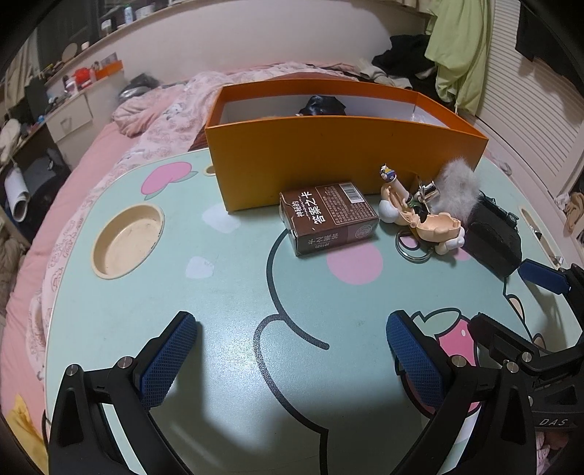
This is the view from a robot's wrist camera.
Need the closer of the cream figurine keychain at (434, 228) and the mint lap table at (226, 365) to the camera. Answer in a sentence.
The mint lap table sits closer.

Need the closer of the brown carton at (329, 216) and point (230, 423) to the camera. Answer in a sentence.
Point (230, 423) sits closer.

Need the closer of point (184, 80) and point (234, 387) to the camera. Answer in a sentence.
Point (234, 387) sits closer.

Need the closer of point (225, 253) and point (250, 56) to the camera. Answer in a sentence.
Point (225, 253) sits closer.

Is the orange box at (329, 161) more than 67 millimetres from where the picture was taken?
yes

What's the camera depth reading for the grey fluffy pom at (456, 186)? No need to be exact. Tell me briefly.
Estimated at 131 millimetres.

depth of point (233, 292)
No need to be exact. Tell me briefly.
About 122 millimetres.

